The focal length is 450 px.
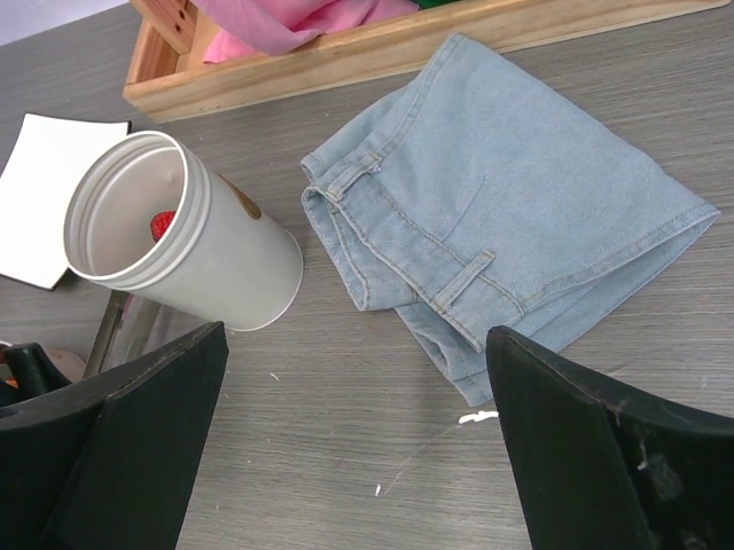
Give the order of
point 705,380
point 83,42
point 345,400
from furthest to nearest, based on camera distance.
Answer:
point 83,42, point 345,400, point 705,380

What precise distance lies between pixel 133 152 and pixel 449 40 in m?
0.269

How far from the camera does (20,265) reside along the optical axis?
20.32 inches

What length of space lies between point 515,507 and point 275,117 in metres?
0.414

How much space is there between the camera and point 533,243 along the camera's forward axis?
316 millimetres

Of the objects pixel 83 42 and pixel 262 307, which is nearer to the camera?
pixel 262 307

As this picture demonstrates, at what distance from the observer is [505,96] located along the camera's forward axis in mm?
355

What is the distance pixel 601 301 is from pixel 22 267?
591mm

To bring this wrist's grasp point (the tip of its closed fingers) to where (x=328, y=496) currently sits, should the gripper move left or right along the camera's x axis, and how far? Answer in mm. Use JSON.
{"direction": "left", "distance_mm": 22}

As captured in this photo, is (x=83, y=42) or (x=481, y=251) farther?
(x=83, y=42)

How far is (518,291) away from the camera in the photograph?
304 mm

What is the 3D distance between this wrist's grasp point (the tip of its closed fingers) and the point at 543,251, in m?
0.209

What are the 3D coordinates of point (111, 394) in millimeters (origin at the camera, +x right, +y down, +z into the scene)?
(-48, 22, 86)

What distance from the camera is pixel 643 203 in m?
0.297

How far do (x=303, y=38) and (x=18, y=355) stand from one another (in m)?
0.326

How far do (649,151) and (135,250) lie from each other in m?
0.398

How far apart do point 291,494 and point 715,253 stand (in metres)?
0.345

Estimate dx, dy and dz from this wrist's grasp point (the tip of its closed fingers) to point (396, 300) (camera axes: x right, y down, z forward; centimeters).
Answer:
(2.8, -0.3, 18.6)

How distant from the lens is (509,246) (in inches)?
12.75

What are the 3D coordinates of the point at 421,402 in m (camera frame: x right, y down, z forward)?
(0.045, 0.091, 0.333)

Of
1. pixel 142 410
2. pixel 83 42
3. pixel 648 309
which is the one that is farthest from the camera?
pixel 83 42

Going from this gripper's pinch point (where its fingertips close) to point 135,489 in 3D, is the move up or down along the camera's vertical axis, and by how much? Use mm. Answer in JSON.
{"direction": "down", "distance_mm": 25}

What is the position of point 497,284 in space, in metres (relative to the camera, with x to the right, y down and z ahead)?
(0.095, 0.003, 0.313)

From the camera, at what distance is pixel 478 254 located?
33.3 centimetres

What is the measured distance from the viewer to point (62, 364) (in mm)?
433

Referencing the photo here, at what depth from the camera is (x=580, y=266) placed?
0.296 meters

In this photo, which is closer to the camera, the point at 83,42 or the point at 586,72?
the point at 586,72
